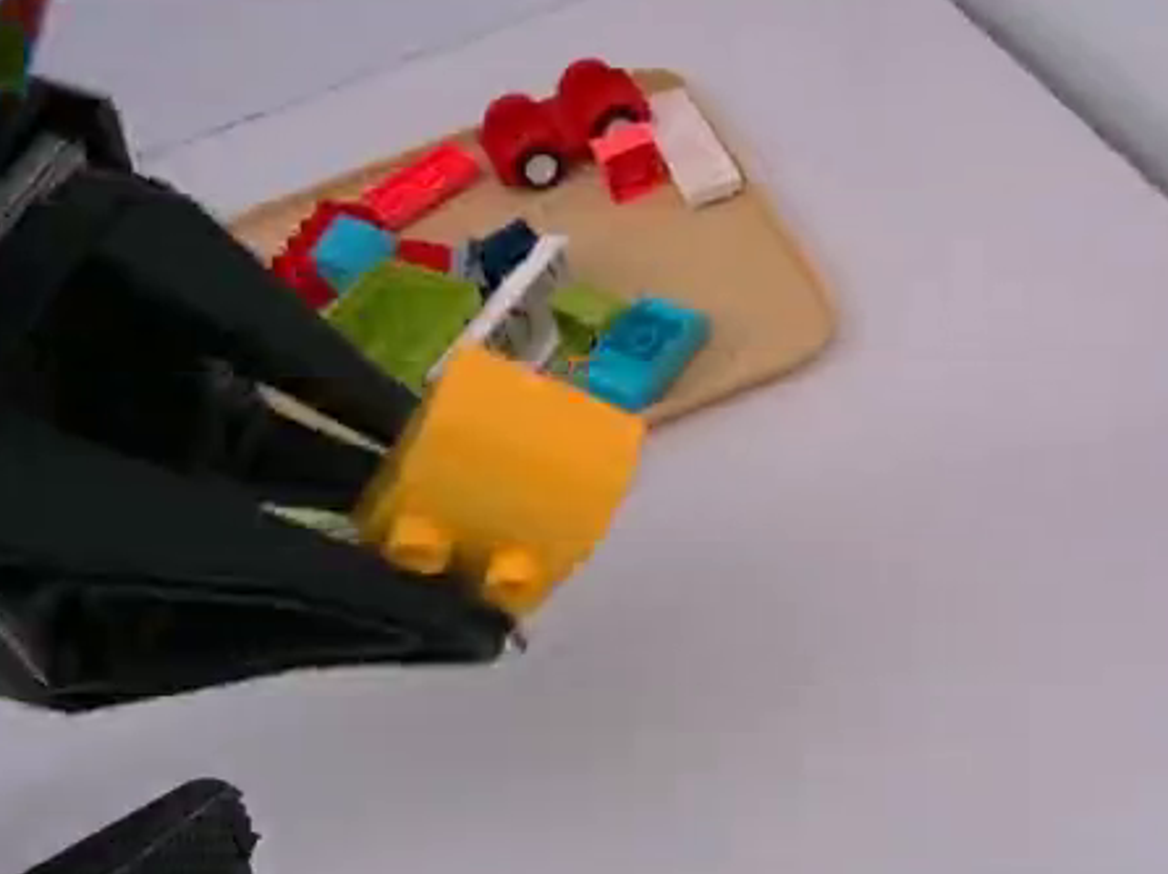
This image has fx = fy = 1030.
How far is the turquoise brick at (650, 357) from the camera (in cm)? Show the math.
Real span: about 4.3 cm
Endpoints: (605, 322), (678, 378)
Span in the image = sqrt((678 - 605)^2 + (378 - 322)^2) = 92 px
Distance from the camera = focal length * real span / span in the image = 1030 * 4.3 / 92 = 48.1 cm
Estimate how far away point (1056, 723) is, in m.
0.36
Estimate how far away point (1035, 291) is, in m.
0.48
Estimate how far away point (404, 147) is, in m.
0.64
